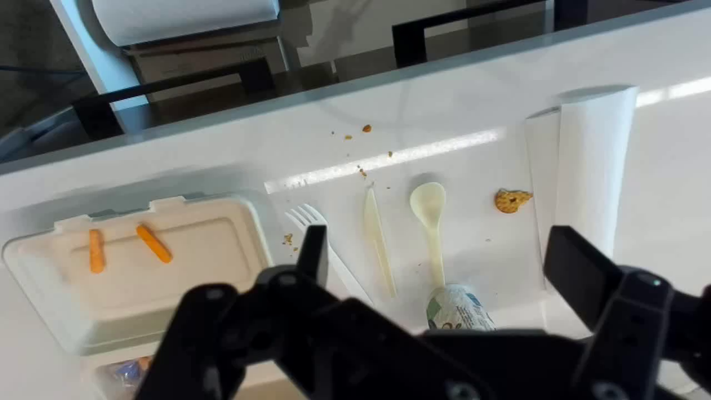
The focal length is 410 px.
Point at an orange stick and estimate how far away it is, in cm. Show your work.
Position in the image: (144, 232)
Endpoints: (138, 226), (170, 261)
Size in the image = sqrt((170 - 138)^2 + (261 - 226)^2) = 47 px
Real size ≈ 4.5 cm
Distance = focal length * real size / size in the image = 410 * 4.5 / 47 = 39.3 cm
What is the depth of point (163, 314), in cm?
43.1
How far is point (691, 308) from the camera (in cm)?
11.1
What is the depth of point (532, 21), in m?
0.47
